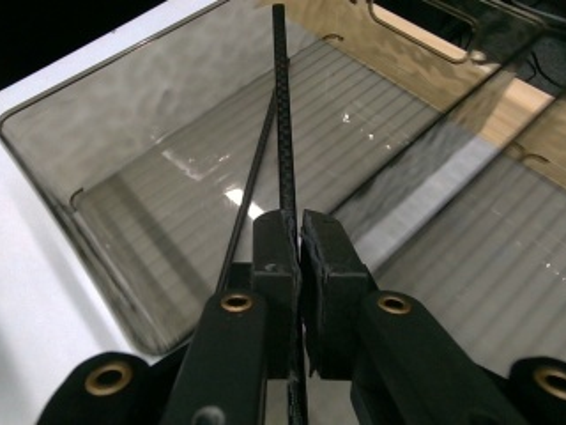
Query: How far away from the viewer does the surface at [68, 247] sit? Roughly is fine.
Result: Somewhere near 236 millimeters.
Query: Where along the depth axis is the surface at [55, 332], counting from the camera? Roughly is fine.
Result: Approximately 210 millimeters.
Query: Tell me how far it is between the surface at [68, 247] and the surface at [481, 54]. Roughly is fine.
Result: ~292 millimeters
Query: what is distance between the surface at [137, 243] and the surface at [29, 399]
Roughly is fine.
Result: About 100 millimeters.
Query: Compute the depth of the surface at [137, 243] in camera coordinates. Roughly is fine.
Result: That's 237 millimeters.
Query: the surface at [435, 255] further than 100 millimeters from cam
True or false?
Result: True
Query: What's the z-distance of the surface at [29, 399] from the camera? Roughly is fine.
Result: 193 millimeters from the camera.
